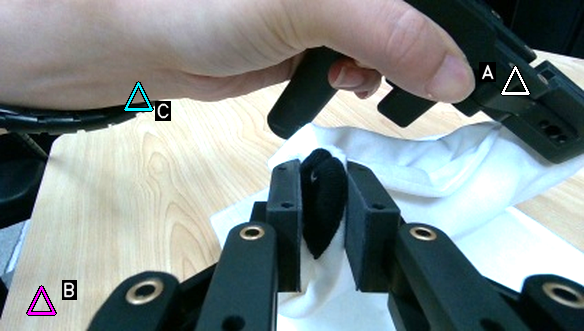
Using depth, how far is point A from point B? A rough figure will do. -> Roughly 30 cm.
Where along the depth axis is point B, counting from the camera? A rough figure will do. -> That's 21 cm.
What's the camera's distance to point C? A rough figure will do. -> It's roughly 12 cm from the lens.
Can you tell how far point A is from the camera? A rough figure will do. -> Point A sits about 10 cm away.
